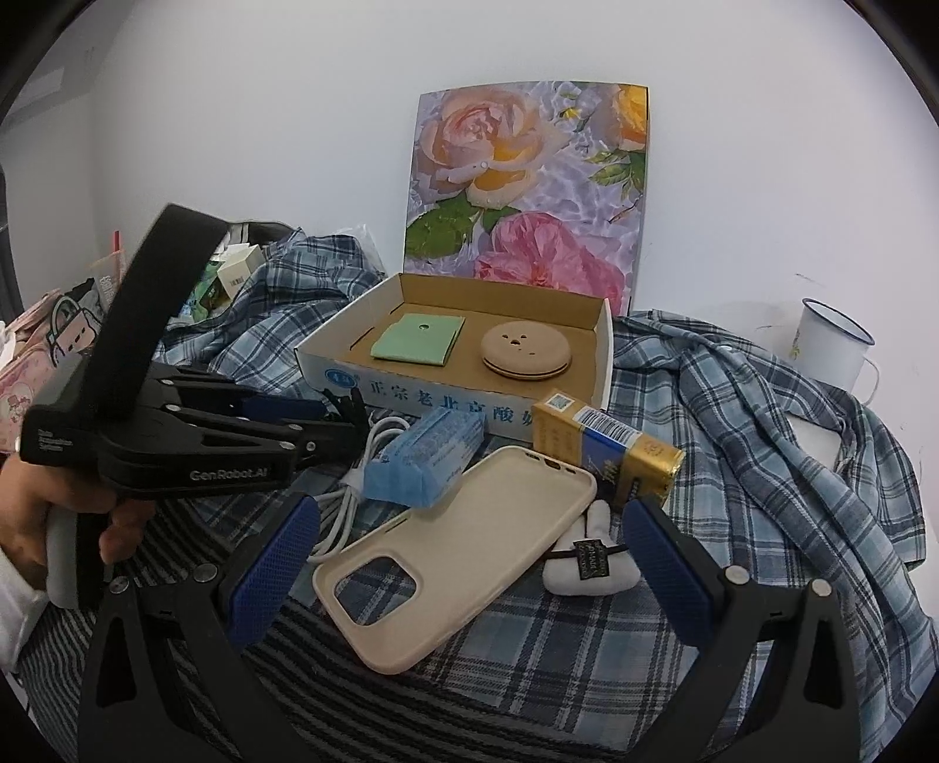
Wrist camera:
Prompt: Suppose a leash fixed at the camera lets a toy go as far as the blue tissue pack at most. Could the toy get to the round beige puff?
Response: no

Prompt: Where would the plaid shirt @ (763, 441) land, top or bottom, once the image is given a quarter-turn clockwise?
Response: bottom

